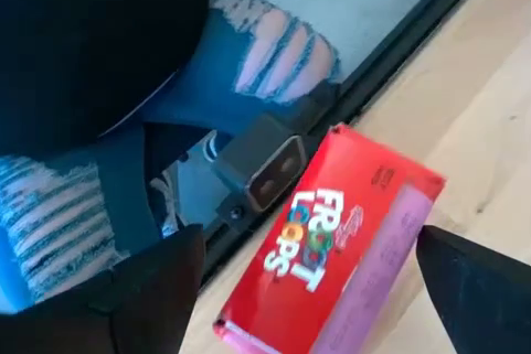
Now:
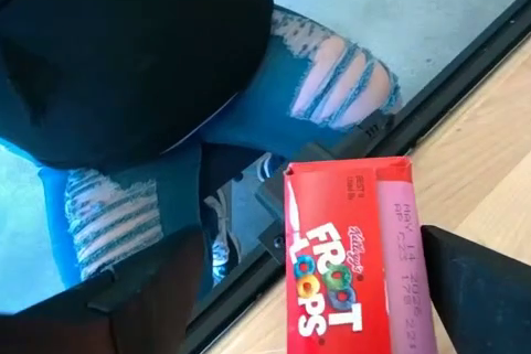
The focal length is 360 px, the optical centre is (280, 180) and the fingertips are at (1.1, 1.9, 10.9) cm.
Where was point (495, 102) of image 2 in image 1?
[429, 70]
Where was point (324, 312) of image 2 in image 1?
[292, 259]
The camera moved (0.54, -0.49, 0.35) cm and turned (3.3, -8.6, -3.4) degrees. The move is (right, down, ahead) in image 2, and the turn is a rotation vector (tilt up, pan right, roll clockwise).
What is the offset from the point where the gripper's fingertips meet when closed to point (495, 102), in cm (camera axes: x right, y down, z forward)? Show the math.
In image 1: (429, 70)
Lens distortion: small
Corrected for the turn = (429, 70) rotated by (-3.3, 8.6, 3.4) degrees = (500, 96)
Disparity in y = 96 − 102 = -6 px, too small to triangulate
Depth ≈ 23.9 cm
Right of the camera ≈ 14.4 cm
Down from the camera ≈ -5.3 cm
From the fingertips = (right, down, depth) − fingertips = (14.4, -5.3, 23.9) − (1.1, 1.9, 10.9) = (13.3, -7.2, 13.0) cm
If I closed now, would that point be between the fingertips? no
